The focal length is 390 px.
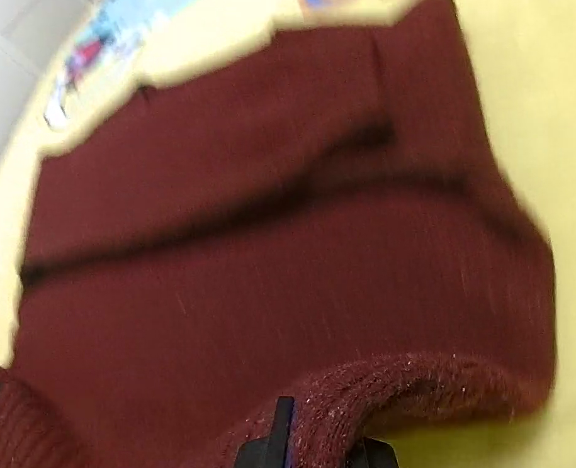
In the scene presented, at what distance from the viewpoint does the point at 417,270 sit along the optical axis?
0.621 ft

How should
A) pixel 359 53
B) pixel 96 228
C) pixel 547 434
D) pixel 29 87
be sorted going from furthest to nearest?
pixel 29 87 → pixel 96 228 → pixel 359 53 → pixel 547 434

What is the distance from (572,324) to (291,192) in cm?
17.3

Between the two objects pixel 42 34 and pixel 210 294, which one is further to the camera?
pixel 42 34

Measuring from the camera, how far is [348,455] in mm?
83

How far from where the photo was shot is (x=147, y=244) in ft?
0.888

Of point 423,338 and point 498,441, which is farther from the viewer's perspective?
point 423,338

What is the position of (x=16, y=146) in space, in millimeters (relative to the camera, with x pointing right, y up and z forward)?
(-606, 225, 706)

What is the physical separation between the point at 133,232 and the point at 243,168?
9.8 cm

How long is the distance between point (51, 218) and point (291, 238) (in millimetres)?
287

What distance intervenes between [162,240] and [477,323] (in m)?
0.208

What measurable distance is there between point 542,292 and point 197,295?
0.638 feet

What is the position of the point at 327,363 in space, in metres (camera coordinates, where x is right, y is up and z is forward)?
(0.019, -0.064, 0.185)

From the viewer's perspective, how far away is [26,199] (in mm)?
500

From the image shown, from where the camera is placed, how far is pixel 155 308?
0.243 m

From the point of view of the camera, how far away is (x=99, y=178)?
34.1 centimetres

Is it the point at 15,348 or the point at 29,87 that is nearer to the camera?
the point at 15,348

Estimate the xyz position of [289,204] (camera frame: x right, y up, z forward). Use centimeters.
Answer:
(0.1, 1.8, 23.6)

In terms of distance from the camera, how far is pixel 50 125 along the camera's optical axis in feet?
1.972

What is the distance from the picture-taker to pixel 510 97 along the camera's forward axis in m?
0.218

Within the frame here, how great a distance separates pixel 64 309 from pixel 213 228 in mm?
165

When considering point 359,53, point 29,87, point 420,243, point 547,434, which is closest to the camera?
point 547,434

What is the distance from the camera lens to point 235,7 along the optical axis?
454 mm
